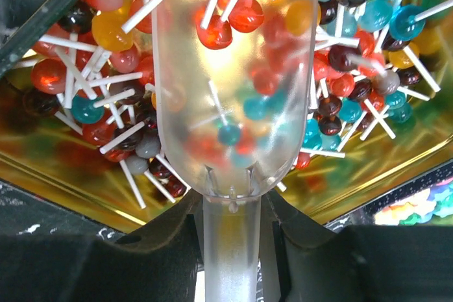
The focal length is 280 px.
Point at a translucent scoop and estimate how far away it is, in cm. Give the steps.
Location: (233, 88)
Opposite edges: (162, 145), (300, 146)
Size in the image = √((300 - 162)² + (146 - 145)²) = 138 px
Physical size ≈ 6.0 cm
Distance from the camera = focal length · physical size / size in the image = 280 · 6.0 / 138 = 12.2 cm
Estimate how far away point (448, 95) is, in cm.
15.7
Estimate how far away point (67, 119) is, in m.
0.140
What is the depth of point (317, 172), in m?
0.194
